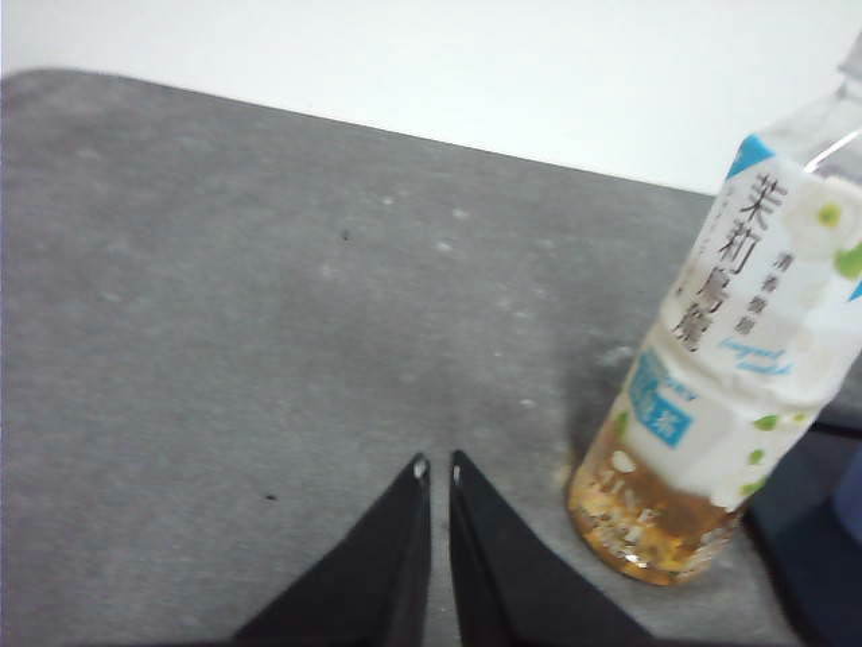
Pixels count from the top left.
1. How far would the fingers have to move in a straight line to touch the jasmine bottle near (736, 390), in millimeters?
121 mm
